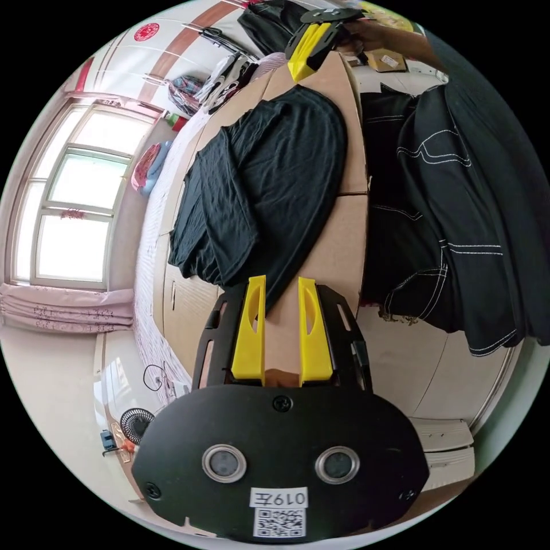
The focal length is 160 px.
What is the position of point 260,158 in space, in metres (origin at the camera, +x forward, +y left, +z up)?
(0.278, 0.035, 0.248)

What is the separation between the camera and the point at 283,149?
24.3 centimetres

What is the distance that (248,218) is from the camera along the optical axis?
0.871 feet

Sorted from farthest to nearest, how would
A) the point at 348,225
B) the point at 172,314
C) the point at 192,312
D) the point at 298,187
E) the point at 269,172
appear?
the point at 172,314, the point at 192,312, the point at 269,172, the point at 298,187, the point at 348,225

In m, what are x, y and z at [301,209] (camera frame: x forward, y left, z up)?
(0.221, -0.035, 0.102)

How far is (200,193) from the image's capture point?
417 millimetres

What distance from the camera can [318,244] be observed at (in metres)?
0.213

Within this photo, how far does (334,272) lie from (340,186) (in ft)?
0.399

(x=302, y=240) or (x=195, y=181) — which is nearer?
(x=302, y=240)

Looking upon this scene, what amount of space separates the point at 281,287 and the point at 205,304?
0.814 feet

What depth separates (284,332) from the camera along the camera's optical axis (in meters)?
0.236

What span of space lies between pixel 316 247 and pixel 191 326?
44.8 cm

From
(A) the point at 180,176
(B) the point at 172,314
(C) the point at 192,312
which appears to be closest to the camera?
(C) the point at 192,312

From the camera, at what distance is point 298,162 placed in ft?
0.739

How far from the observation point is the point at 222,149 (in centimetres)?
38.4

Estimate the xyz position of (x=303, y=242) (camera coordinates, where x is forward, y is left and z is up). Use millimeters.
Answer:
(217, -35, 51)

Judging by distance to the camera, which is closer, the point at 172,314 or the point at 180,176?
the point at 172,314

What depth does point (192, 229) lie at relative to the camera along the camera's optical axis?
450 mm

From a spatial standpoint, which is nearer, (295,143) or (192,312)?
(295,143)

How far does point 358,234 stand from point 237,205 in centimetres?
22.7

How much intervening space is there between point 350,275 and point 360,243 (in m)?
0.041

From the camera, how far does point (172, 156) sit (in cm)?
116.4

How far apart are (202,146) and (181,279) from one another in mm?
645
